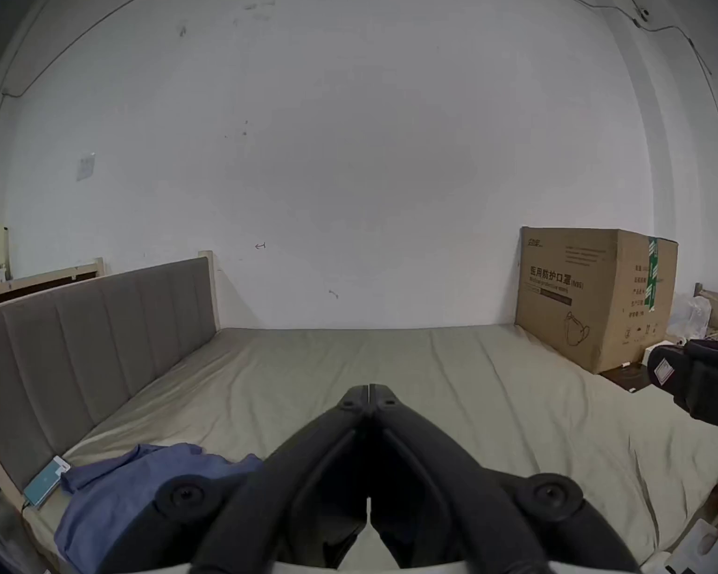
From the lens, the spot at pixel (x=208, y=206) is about 111.2 centimetres away.
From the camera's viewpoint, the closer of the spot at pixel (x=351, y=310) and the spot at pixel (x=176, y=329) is the spot at pixel (x=176, y=329).
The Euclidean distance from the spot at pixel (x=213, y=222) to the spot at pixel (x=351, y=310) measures 78.5 centimetres.
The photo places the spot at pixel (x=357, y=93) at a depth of 101.4 centimetres.
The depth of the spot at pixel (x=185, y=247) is 114.6 centimetres.
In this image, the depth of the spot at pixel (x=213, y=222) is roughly 112.7 centimetres.
